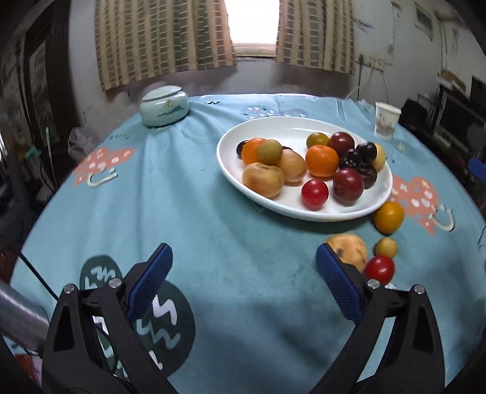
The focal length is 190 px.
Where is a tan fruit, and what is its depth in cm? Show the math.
Position in the image: (265, 179)
Edges: (244, 168), (282, 187)
Apparent size = √((282 - 244)² + (187 - 168)²) = 42 px
Real size ≈ 4.4 cm
Depth = focal length · real size / apparent size = 190 · 4.4 / 42 = 19.9 cm
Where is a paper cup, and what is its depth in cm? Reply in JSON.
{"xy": [387, 114], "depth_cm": 31.2}
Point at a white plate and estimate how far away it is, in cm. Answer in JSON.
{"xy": [291, 131], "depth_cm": 33.0}
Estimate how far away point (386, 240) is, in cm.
14.3
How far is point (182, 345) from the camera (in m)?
0.10
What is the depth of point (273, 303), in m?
0.13
